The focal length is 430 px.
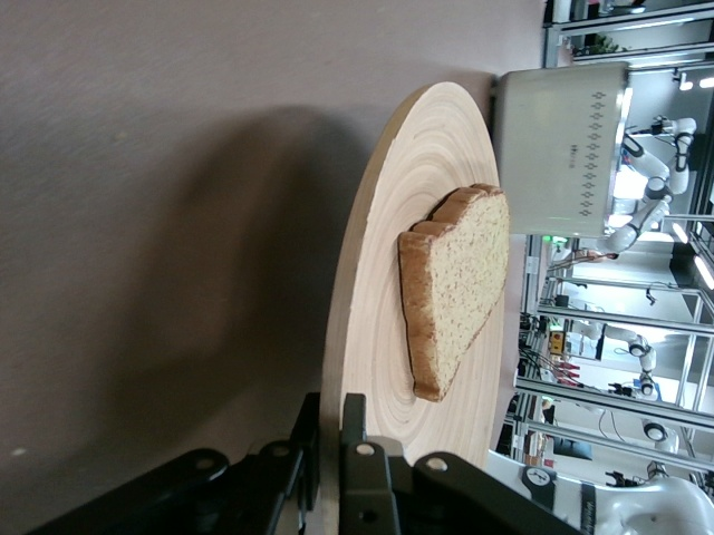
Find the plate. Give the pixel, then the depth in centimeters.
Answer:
[378, 289], 21.9 centimeters

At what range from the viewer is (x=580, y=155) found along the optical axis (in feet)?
1.98

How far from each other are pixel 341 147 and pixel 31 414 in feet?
0.67

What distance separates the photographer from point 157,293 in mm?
159

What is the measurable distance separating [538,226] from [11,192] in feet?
2.19

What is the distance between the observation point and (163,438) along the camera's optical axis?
166 millimetres

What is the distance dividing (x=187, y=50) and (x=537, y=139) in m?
0.58

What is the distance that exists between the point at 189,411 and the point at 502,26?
0.74 metres

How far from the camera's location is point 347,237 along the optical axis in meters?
0.15

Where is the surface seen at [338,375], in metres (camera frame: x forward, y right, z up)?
(0.138, -0.007, -0.033)

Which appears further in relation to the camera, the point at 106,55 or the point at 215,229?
the point at 215,229

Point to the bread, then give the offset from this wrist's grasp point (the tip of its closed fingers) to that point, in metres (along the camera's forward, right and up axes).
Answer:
(459, 284), offset (0.109, 0.072, 0.054)

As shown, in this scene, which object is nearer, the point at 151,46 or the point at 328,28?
the point at 151,46

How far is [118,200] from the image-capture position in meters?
0.14

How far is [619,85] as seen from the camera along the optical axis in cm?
56.3

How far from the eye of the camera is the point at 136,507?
3.67 inches

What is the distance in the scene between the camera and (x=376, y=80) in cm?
30.2

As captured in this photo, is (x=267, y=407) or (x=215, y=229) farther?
(x=267, y=407)

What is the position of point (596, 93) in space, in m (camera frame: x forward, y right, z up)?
(0.575, 0.316, 0.241)
